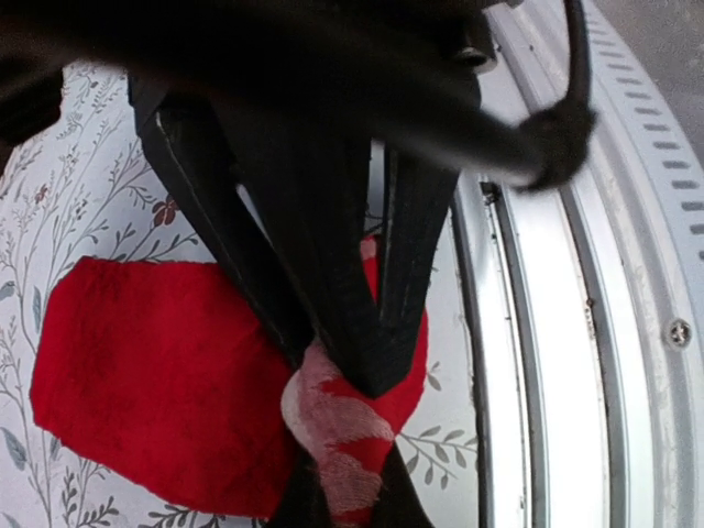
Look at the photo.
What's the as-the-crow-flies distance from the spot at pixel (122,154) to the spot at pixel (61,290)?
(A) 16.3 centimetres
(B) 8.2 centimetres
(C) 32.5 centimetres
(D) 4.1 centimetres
B
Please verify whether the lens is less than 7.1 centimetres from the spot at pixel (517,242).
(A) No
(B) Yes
A
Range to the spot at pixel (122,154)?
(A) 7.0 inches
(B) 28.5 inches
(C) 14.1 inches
A
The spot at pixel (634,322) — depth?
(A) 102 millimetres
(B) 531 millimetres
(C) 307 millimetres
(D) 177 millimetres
A
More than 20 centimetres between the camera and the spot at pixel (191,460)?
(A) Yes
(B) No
B
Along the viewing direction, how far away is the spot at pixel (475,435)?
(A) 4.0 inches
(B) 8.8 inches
A
